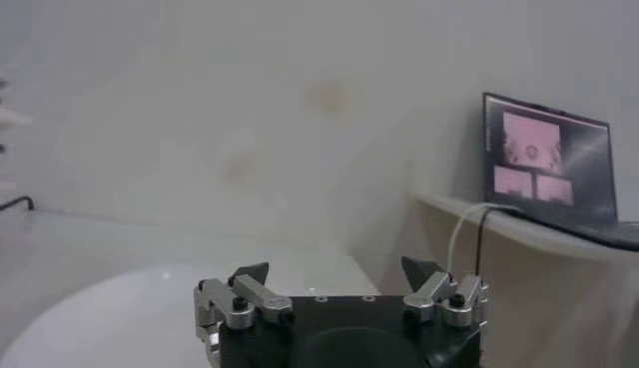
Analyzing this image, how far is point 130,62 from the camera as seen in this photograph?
618 millimetres

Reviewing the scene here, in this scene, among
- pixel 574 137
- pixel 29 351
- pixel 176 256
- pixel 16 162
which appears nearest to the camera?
pixel 29 351

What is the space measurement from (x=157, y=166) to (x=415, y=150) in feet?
1.797

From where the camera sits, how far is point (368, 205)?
2.445 feet

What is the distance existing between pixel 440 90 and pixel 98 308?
2.386 feet

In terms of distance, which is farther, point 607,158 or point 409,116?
point 607,158

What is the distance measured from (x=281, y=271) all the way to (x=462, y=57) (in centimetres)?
61.0

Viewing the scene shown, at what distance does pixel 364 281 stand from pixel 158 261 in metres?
0.340

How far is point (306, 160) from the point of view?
0.699m

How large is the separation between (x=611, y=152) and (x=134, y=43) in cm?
111.0

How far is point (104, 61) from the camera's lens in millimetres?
611

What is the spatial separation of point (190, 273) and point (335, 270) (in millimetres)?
266

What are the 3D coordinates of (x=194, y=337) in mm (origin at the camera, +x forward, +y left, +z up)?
(332, 130, -149)

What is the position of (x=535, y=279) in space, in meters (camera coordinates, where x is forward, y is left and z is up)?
(0.846, -0.555, -0.231)

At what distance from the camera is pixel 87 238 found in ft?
1.762

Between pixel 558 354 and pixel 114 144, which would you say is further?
pixel 558 354

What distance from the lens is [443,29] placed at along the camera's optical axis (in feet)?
2.348

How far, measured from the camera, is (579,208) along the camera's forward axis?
29.37 inches

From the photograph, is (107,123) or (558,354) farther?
(558,354)

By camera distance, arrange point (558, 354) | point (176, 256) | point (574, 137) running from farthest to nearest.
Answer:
point (558, 354) → point (574, 137) → point (176, 256)

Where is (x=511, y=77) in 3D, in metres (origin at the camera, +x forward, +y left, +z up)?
(0.772, -0.449, 0.266)

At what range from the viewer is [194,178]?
65.6 cm

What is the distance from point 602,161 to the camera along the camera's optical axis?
0.795 meters
